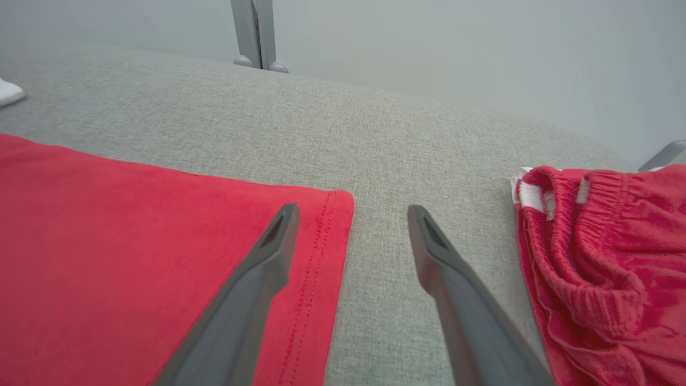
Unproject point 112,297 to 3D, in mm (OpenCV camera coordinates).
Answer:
(-103, 47, 119)

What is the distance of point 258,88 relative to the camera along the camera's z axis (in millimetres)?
253

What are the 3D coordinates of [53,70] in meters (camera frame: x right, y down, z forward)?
(-0.266, -0.113, 0.233)

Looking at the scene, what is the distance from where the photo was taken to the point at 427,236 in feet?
0.292

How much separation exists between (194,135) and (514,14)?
551 mm

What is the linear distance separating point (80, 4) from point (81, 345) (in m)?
0.726

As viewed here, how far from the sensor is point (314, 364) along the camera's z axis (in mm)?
116

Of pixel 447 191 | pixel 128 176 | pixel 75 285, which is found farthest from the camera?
pixel 447 191

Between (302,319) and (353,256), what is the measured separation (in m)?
0.042

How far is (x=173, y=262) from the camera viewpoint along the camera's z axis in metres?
0.133

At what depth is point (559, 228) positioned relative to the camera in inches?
5.73

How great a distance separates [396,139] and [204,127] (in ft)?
0.491

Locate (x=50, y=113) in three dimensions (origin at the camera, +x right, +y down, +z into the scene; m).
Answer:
(-0.219, -0.059, 0.191)

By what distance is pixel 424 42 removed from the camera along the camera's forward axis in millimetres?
507

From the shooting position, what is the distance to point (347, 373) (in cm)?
11.7

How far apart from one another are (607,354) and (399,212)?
11.3 centimetres

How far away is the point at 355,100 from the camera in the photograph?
0.263 metres

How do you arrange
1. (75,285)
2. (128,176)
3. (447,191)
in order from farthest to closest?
(447,191) → (128,176) → (75,285)

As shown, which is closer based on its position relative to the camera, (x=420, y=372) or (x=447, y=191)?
(x=420, y=372)

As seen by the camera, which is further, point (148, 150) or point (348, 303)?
point (148, 150)

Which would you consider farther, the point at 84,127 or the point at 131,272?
the point at 84,127

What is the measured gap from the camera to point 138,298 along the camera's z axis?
0.394 ft

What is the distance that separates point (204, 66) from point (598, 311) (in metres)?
0.347
